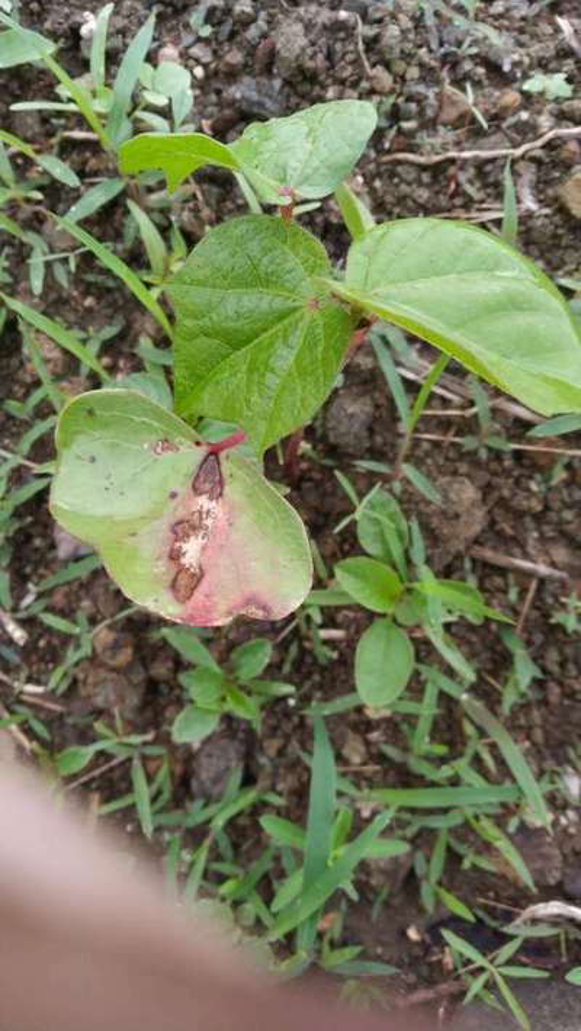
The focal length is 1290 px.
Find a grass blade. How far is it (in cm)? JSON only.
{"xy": [318, 824], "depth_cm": 25.5}
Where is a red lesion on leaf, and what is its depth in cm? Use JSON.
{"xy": [195, 529], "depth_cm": 22.7}
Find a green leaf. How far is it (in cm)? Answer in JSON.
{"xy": [176, 513], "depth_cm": 22.7}
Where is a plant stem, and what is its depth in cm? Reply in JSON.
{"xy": [419, 410], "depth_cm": 26.6}
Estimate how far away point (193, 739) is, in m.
0.270
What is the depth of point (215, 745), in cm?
27.7
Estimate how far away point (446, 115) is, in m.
0.284
